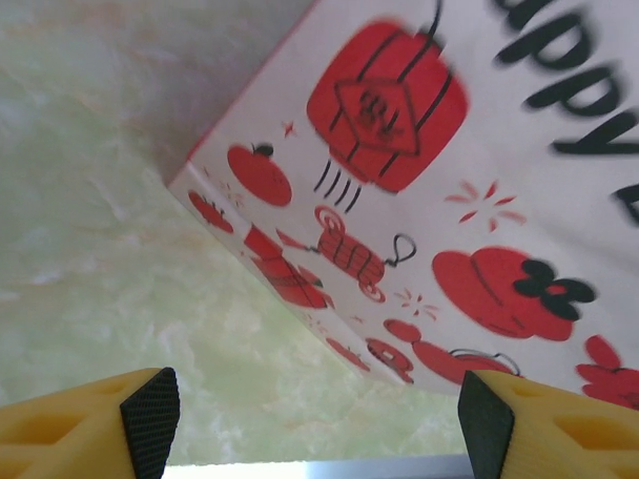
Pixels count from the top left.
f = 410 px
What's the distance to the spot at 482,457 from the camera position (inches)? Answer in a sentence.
The z-distance from the camera to the spot at 482,457 is 3.3 in.
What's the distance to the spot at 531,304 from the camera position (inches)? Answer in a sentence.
The z-distance from the camera to the spot at 531,304 is 5.9 in.
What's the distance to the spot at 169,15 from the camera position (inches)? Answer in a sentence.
The z-distance from the camera to the spot at 169,15 is 11.9 in.
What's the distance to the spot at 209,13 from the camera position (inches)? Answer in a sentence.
The z-distance from the camera to the spot at 209,13 is 12.6 in.
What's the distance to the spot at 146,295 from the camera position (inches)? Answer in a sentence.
The z-distance from the camera to the spot at 146,295 is 10.2 in.
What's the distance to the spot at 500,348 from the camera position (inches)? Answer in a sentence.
The z-distance from the camera to the spot at 500,348 is 7.2 in.
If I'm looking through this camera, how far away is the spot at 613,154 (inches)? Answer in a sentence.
In this image, the depth of the spot at 613,154 is roughly 3.8 in.
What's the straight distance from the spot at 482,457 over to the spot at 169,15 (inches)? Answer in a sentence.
The direct distance between the spot at 482,457 and the spot at 169,15 works out to 13.2 in.
